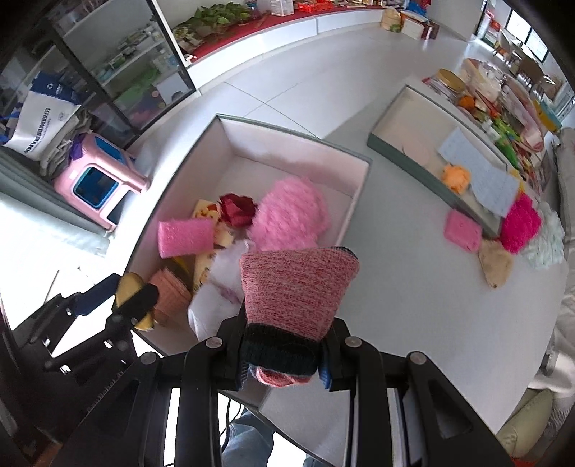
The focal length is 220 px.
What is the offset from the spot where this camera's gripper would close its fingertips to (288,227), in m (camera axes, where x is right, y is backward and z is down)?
(0.006, -0.090, -0.053)

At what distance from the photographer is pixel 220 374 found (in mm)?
65

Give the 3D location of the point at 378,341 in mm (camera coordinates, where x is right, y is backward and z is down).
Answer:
(127, -251, 127)

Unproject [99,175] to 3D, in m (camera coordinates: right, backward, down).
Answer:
(-1.077, -0.925, -0.409)

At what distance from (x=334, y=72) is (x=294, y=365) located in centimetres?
148.7

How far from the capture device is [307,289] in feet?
0.273

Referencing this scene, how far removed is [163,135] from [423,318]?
4.483 feet

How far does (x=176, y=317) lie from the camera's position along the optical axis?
24.5 centimetres

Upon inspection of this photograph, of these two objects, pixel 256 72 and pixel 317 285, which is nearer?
pixel 317 285

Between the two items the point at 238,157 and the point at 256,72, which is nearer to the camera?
the point at 238,157

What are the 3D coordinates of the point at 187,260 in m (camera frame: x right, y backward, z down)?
(-0.113, -0.247, 0.019)

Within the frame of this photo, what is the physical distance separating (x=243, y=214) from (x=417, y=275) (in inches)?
9.45

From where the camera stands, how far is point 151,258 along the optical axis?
0.224 metres

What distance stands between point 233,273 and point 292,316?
0.136 metres

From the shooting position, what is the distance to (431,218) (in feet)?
0.896

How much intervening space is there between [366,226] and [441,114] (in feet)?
0.997

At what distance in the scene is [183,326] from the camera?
0.250 m

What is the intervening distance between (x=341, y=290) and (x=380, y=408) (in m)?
0.050

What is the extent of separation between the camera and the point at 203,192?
0.924 ft

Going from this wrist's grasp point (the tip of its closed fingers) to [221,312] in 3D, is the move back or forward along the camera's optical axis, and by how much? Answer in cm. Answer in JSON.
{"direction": "forward", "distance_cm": 6.4}

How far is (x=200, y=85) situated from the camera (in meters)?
0.994

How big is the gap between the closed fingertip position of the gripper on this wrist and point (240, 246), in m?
0.103

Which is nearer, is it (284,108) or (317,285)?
(317,285)

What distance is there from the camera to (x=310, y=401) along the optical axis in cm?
23.5

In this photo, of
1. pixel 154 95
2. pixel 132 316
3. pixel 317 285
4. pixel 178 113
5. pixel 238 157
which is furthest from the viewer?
pixel 178 113

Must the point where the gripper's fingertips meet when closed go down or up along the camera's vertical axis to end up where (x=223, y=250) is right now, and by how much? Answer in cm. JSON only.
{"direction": "up", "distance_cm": 3.1}

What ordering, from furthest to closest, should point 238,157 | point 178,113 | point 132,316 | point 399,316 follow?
point 178,113 > point 238,157 > point 399,316 > point 132,316
